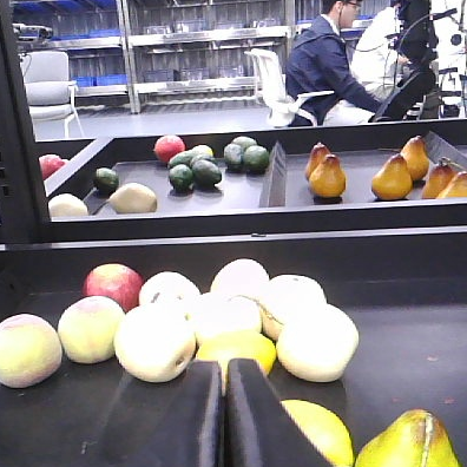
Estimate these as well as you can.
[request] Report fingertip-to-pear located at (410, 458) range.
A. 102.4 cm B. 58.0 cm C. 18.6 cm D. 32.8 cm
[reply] D
